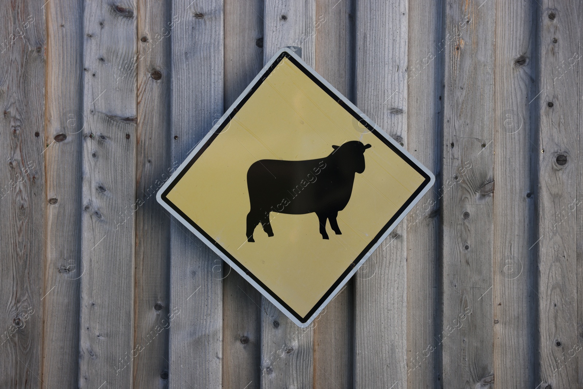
the diamond-shaped road sign near (294, 188) physical width = 675mm
distance camera to the diamond-shaped road sign near (294, 188) = 1193mm
